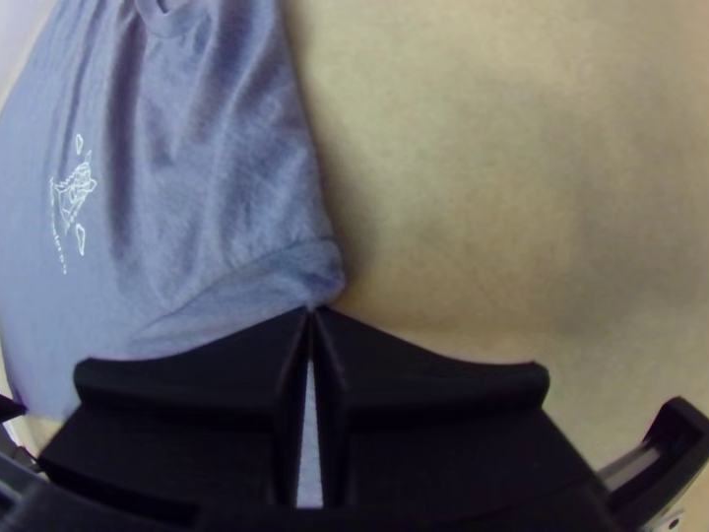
Tell me the distance between the camera and the spot at pixel (204,318).
a) 7.0 centimetres b) 13.1 centimetres
b
In three-dimensional space, how far apart are the sleeve located at (255,292) and the spot at pixel (441,216)?
a) 15.1 centimetres b) 32.6 centimetres c) 70.3 centimetres d) 7.0 centimetres
d
Camera-to-sleeve located at (255,292) range?
a) 11.9 centimetres b) 3.2 centimetres c) 6.2 centimetres
a
Does the spot at pixel (582,137) lie beyond 5 centimetres of the camera?
a) No b) Yes
b
Give me the depth of the spot at pixel (336,148).
a) 11.1 centimetres b) 23.2 centimetres
a
What's the range from the camera to the spot at pixel (441,216)?
a) 10.5 centimetres b) 5.0 centimetres
a
does the camera sit more than 7 centimetres from the spot at pixel (155,113)
a) Yes b) No
a
Please tell me the depth of the spot at pixel (105,105) as seen from the camera.
a) 55.4 centimetres b) 27.5 centimetres c) 13.6 centimetres d) 6.8 centimetres
c
